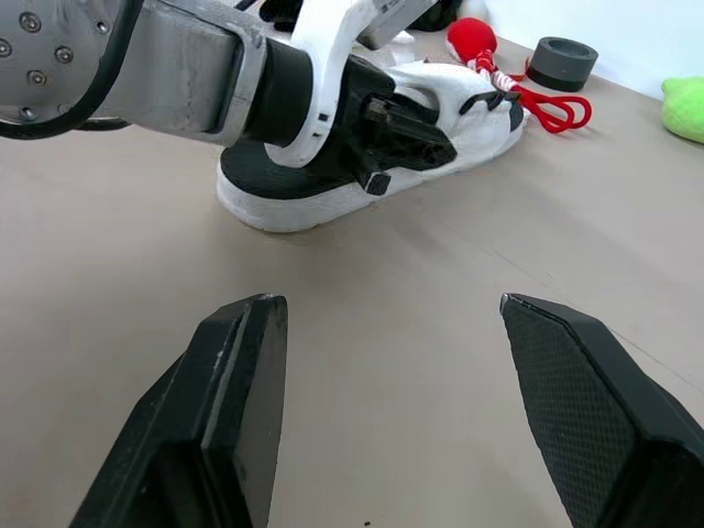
<question>For this image, determine the depth of point (477,101).
(A) 21.2 in
(B) 10.8 in</question>
<answer>(B) 10.8 in</answer>
<question>Tell me if point (448,219) is farther away than point (338,86).
(A) Yes
(B) No</question>
<answer>(A) Yes</answer>
<question>camera to point (173,114) distance pls
(A) 3.7 in
(B) 2.1 in
(C) 11.7 in
(D) 6.6 in</question>
<answer>(D) 6.6 in</answer>
<question>Give me the depth of point (256,103).
(A) 2.2 in
(B) 7.1 in
(C) 4.0 in
(D) 12.8 in</question>
<answer>(B) 7.1 in</answer>
<question>Need depth of point (171,120) from the camera.
(A) 13.8 in
(B) 9.6 in
(C) 6.6 in
(D) 4.6 in</question>
<answer>(C) 6.6 in</answer>
<question>Range to point (334,56)?
(A) 4.3 in
(B) 2.6 in
(C) 7.1 in
(D) 11.7 in</question>
<answer>(C) 7.1 in</answer>
